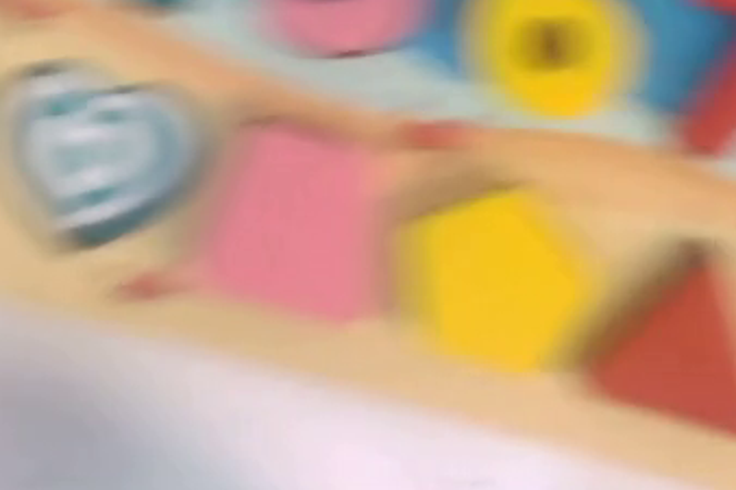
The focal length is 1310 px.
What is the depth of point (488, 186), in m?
0.257
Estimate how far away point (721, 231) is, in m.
0.259
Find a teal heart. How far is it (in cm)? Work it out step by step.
Position in the image: (107, 157)
Edge pixels: (20, 181), (182, 100)
Apparent size = sqrt((182 - 20)**2 + (181 - 100)**2) = 181 px
Real size ~ 3.5 cm
Distance from the camera = focal length * real size / apparent size = 1310 * 3.5 / 181 = 25.3 cm
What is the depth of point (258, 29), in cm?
25.6
